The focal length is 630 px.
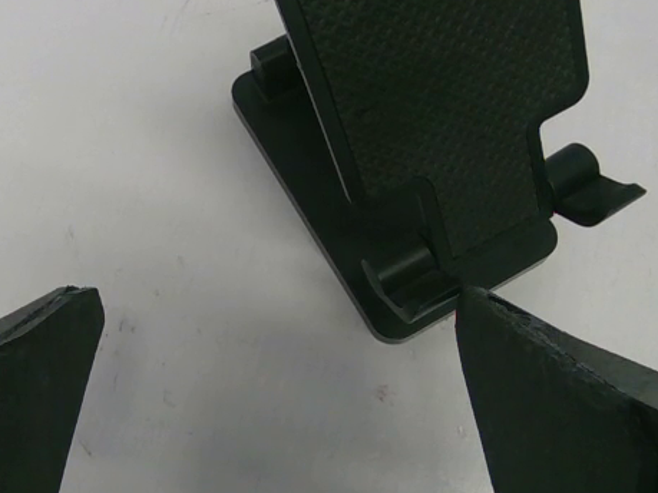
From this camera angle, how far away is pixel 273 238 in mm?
228

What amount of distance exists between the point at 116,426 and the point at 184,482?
0.030m

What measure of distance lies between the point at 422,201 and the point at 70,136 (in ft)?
0.497

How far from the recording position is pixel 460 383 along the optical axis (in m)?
0.211

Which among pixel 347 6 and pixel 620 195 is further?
pixel 620 195

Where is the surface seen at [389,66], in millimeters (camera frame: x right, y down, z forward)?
(14, -41, 143)

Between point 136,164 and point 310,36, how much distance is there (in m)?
0.125

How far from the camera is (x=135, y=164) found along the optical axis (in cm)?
23.6

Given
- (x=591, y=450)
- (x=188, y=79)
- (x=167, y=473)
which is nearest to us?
(x=591, y=450)

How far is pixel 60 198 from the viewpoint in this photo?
0.758 feet

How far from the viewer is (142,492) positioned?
19.9 centimetres

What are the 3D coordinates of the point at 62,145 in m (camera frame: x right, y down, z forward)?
(-0.106, -0.040, 0.238)

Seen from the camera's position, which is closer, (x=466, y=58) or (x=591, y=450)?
(x=591, y=450)

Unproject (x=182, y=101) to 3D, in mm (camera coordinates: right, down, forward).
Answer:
(-59, -59, 246)

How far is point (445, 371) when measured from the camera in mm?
212

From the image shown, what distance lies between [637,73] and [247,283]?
17.2 cm

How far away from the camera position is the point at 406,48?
0.468 ft

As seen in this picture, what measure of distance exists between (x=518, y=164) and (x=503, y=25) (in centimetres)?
3.7

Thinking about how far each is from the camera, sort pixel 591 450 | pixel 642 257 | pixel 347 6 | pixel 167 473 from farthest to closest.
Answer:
pixel 642 257 → pixel 167 473 → pixel 347 6 → pixel 591 450

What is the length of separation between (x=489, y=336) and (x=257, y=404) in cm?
10.4

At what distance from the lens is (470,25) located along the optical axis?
146 millimetres

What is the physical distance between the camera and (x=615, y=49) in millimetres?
254

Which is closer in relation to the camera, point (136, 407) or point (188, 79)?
point (136, 407)
